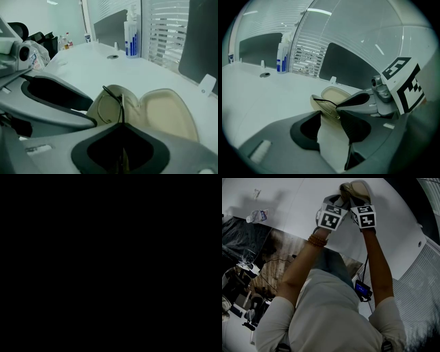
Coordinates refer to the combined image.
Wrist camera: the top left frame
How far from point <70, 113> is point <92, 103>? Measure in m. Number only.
0.058

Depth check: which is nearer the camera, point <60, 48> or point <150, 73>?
point <150, 73>

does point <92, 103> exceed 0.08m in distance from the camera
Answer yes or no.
yes

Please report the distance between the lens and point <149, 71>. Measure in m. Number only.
0.274

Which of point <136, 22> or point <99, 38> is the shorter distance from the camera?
point <136, 22>

